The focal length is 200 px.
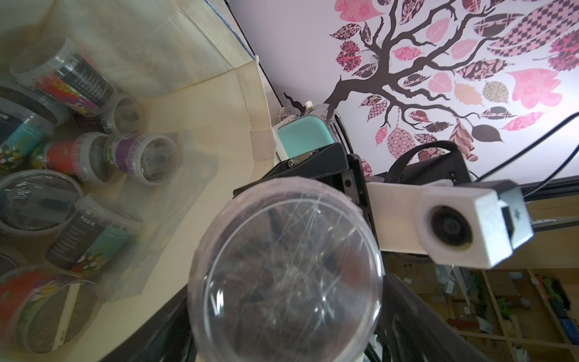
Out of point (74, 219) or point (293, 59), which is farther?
point (293, 59)

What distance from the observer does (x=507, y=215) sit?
9.4cm

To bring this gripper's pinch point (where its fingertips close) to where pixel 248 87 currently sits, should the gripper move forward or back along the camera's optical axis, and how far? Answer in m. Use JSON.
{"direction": "forward", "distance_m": 0.161}

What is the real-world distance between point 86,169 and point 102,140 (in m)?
0.041

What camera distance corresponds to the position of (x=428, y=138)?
2.230ft

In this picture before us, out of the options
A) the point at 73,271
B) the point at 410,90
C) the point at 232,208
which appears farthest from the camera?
the point at 410,90

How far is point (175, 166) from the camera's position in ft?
1.047

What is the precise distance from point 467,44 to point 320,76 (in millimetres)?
410

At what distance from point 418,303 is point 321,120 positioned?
1.832 ft

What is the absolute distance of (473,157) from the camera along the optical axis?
65.7cm

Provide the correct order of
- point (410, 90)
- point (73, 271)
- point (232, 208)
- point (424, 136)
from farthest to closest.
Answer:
point (424, 136) > point (410, 90) > point (73, 271) > point (232, 208)

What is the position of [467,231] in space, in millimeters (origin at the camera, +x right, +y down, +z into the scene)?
(83, 26, 96)

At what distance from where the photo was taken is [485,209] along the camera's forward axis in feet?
0.304

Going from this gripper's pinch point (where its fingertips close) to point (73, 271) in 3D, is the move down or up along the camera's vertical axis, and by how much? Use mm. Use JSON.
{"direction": "down", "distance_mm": 46}

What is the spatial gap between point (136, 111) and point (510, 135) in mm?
931

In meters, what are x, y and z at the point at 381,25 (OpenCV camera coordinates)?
(0.262, -0.403, 0.583)

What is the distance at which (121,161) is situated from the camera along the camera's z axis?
0.270 meters

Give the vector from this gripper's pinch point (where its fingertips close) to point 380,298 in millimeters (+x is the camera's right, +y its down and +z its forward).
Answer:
(35, -4, -15)

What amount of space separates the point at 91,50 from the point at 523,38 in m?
0.868

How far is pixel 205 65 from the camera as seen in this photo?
25.3cm

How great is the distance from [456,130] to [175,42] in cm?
77.3

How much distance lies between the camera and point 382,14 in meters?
0.570

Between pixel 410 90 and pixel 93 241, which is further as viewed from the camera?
pixel 410 90

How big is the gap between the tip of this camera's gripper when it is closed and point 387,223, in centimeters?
8.4

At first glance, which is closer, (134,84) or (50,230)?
(50,230)

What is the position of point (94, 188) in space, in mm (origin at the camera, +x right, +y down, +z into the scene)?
(-259, 18, 267)

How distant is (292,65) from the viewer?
2.434ft
